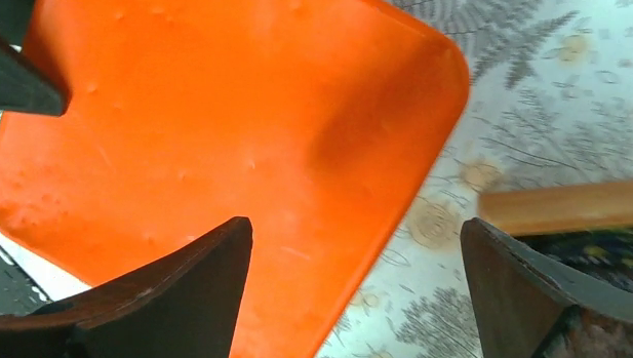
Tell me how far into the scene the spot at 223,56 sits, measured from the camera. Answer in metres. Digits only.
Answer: 0.195
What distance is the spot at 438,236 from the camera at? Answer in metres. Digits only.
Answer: 0.256
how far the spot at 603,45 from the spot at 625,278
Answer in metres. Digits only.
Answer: 0.117
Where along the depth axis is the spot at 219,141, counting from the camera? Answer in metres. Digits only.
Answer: 0.204
